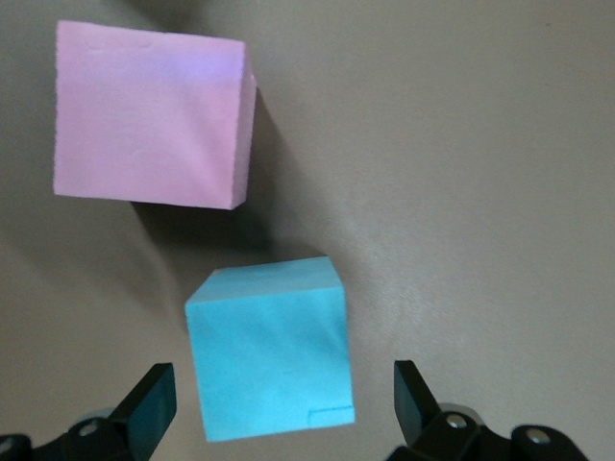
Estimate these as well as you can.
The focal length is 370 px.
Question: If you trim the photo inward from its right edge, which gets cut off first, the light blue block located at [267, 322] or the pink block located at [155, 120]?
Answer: The light blue block.

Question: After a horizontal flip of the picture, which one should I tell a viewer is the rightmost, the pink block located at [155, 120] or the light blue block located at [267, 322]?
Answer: The pink block.

